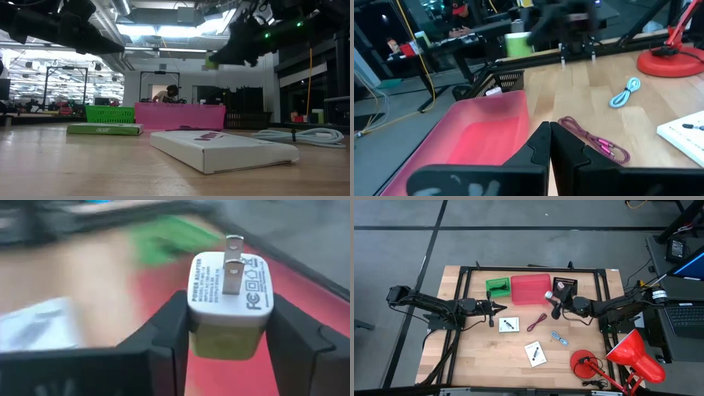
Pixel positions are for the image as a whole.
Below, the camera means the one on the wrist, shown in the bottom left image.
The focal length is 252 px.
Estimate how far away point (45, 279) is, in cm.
41.4
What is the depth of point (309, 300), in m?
0.330
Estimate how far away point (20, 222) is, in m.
0.494
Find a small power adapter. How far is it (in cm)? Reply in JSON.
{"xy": [231, 288], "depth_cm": 9.2}
